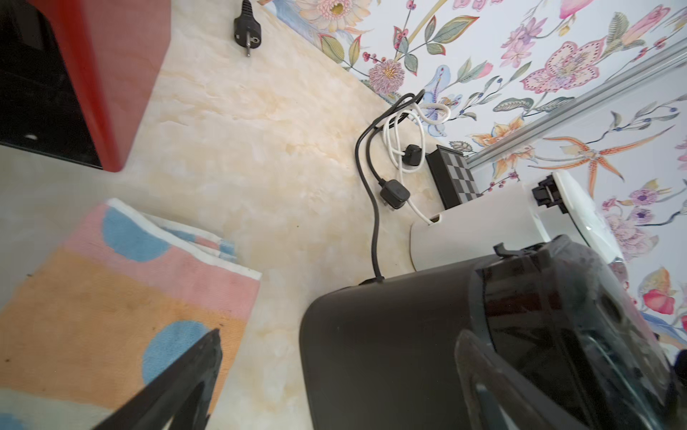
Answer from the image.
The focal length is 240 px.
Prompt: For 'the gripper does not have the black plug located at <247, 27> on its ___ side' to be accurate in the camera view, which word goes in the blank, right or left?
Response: right

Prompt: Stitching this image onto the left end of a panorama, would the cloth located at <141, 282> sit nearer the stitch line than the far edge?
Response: no

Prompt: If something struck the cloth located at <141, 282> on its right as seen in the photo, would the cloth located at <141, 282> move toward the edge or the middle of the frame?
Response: the edge

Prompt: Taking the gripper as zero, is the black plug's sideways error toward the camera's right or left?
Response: left

